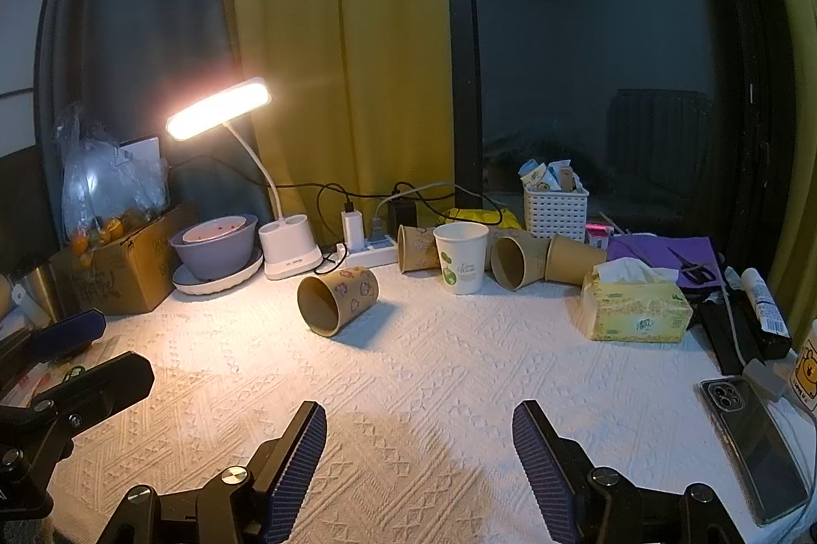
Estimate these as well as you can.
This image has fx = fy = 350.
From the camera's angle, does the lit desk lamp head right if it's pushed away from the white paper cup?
no
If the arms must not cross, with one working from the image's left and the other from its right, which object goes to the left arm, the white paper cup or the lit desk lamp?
the lit desk lamp
